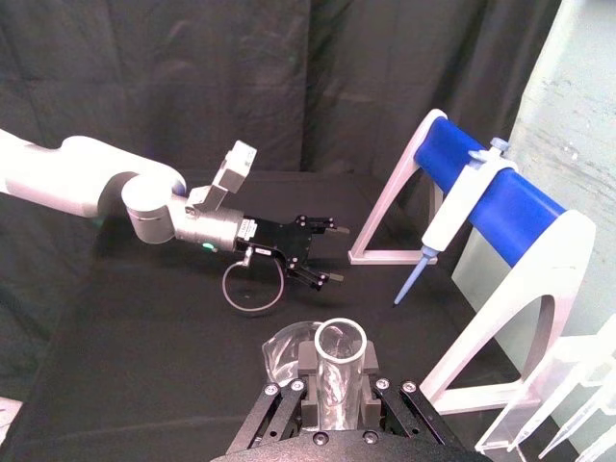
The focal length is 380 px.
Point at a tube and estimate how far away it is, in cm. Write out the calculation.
Location: (334, 382)
Edges: (317, 373), (361, 373)
Size in the image = 361 - 317 = 44 px
Real size: about 1.9 cm
Depth = focal length * real size / size in the image = 380 * 1.9 / 44 = 16.4 cm
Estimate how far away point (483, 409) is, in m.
0.460
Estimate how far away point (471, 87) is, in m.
0.836
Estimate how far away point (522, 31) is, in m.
0.764
